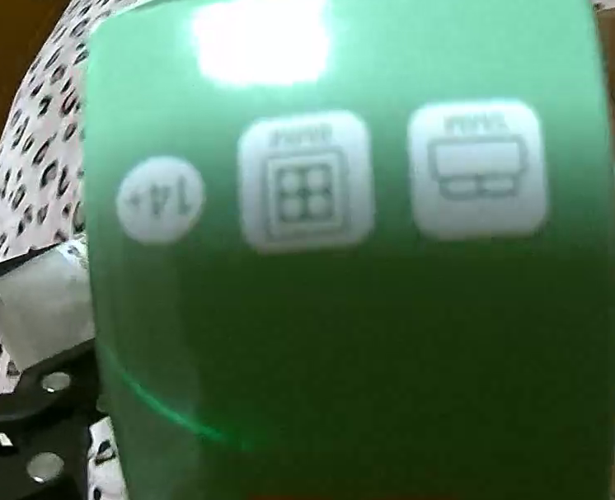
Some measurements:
The estimated depth of the green pixel-character box located at (355,263) from the camera is 0.047 m.
The point at (58,110) has a depth from the camera of 0.640 m.
In the real scene, the green pixel-character box located at (355,263) and the point at (399,351) are separated by 0.009 m, point to point.
Of the point at (35,467) and the point at (399,351), the lower depth value goes to the point at (399,351).
Seen from the camera, the point at (592,290) lies at a depth of 0.042 m.
Of the point at (90,25) and the point at (433,459), the more distant from the viewpoint is the point at (90,25).
